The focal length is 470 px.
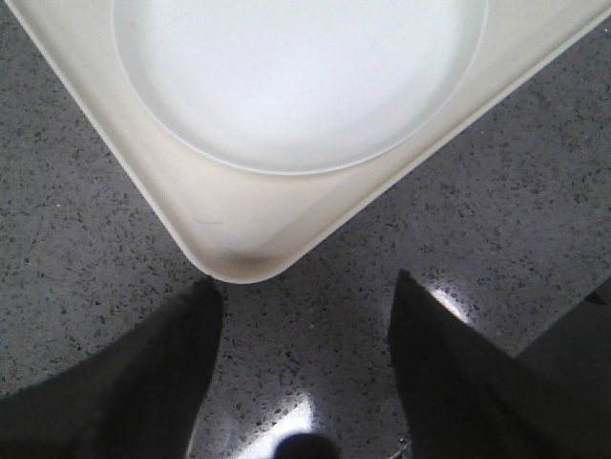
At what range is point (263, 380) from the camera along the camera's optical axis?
0.709 ft

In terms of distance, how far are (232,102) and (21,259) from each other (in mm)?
133

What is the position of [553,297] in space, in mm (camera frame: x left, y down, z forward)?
(-111, 40, 212)

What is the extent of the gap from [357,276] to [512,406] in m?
0.154

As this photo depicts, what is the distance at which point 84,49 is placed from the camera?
25.9 centimetres

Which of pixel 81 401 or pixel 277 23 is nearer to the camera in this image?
pixel 81 401

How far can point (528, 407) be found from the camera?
2.68 inches

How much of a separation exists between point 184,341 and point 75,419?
3.6 centimetres

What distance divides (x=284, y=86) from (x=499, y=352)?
0.188m

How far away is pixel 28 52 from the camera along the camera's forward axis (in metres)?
0.264

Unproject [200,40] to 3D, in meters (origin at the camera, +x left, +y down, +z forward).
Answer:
(0.057, -0.090, 0.254)

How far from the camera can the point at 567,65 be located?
0.234 meters

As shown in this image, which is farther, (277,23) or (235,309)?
(277,23)

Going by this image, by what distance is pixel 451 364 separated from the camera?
0.283 ft

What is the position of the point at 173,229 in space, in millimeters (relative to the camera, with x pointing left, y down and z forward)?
(64, 10, 225)

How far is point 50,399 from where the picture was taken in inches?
2.72

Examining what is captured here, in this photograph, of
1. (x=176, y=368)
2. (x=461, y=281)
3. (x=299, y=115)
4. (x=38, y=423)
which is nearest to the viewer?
(x=38, y=423)

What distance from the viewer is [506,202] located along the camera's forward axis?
0.223 meters

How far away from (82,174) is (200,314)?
0.170 metres

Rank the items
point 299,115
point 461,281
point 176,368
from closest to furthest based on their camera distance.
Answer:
point 176,368 → point 461,281 → point 299,115

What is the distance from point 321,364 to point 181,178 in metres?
0.114

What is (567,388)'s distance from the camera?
204mm

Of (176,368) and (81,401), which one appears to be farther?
(176,368)
